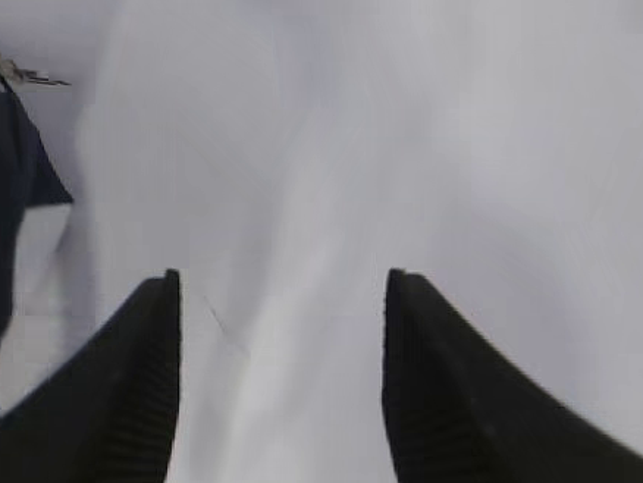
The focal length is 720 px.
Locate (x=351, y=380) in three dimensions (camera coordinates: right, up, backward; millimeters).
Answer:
(14, -65, -349)

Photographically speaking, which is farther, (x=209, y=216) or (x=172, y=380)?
(x=209, y=216)

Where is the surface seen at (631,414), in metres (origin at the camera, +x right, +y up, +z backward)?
(0.149, -0.082, -0.367)

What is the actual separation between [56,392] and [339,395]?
27.3cm

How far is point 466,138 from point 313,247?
94 millimetres

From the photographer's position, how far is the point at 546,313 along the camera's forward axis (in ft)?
1.189

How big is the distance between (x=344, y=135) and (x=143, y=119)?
0.322 feet

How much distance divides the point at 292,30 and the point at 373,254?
0.118 metres

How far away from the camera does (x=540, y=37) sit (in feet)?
1.194

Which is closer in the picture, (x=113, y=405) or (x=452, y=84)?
(x=113, y=405)

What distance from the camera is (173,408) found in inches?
4.51

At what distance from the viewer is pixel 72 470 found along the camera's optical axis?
0.069m

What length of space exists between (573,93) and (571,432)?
1.046 ft

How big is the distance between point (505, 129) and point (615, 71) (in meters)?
0.066

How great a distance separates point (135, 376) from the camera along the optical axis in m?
0.090

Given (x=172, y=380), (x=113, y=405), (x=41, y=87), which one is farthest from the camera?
(x=41, y=87)

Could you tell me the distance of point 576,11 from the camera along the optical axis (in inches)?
14.43

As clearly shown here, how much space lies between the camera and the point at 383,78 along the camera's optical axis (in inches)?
13.94

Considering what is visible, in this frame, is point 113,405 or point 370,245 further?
point 370,245

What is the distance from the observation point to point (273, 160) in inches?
13.63

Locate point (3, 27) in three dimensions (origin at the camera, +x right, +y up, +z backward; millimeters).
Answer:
(-153, 103, -334)

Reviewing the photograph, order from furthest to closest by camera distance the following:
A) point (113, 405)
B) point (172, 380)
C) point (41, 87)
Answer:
point (41, 87), point (172, 380), point (113, 405)

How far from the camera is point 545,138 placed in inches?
14.33
